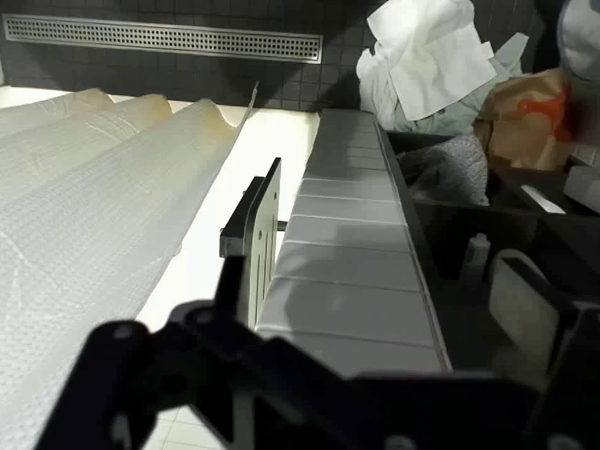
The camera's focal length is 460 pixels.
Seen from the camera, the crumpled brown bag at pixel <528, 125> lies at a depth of 98 centimeters.
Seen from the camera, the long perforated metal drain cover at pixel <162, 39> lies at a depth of 129 centimeters.
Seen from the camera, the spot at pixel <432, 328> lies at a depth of 35 centimeters.
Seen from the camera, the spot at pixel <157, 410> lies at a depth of 11 centimeters.
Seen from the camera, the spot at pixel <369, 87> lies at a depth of 123 centimeters.
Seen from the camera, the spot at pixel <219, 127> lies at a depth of 123 centimeters.
